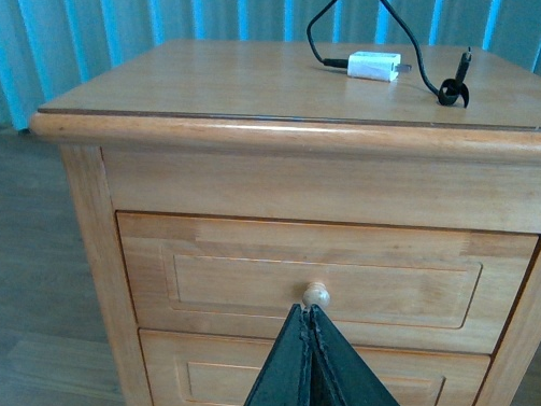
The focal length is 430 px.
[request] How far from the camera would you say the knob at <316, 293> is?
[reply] Around 38 cm.
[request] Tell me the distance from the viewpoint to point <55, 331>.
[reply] Around 78 cm.
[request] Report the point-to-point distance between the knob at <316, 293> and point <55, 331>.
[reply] Around 62 cm.
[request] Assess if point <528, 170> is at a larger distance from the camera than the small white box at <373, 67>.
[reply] No.
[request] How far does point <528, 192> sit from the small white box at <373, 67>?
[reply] Around 18 cm.
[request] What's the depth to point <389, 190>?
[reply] Around 34 cm.
